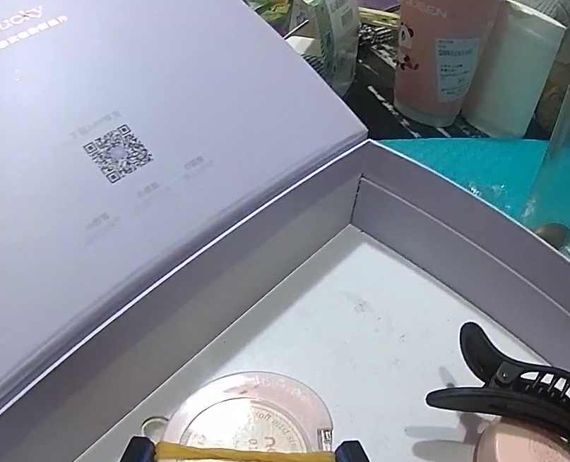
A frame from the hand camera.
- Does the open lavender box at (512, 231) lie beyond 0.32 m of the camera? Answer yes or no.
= No
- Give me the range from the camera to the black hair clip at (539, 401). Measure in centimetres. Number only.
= 13.1
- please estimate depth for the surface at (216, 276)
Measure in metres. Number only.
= 0.159
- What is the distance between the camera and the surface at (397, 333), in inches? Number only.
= 7.5
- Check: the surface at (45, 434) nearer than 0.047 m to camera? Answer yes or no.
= No
